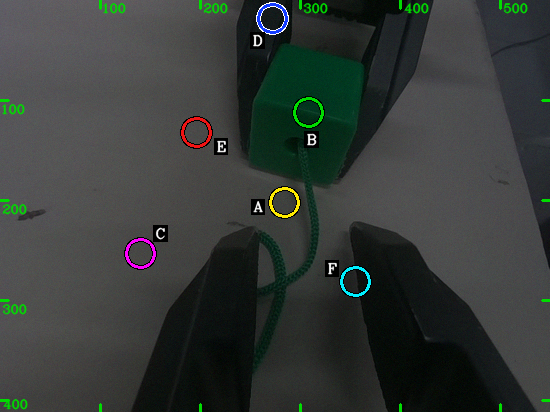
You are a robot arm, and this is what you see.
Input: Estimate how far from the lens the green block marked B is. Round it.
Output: 9 centimetres
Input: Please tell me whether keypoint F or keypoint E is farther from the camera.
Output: keypoint E
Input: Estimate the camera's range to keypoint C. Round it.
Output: 10 centimetres
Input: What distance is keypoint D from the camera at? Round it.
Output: 11 centimetres
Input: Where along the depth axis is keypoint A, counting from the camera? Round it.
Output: 11 centimetres
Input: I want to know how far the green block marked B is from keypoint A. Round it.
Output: 3 centimetres
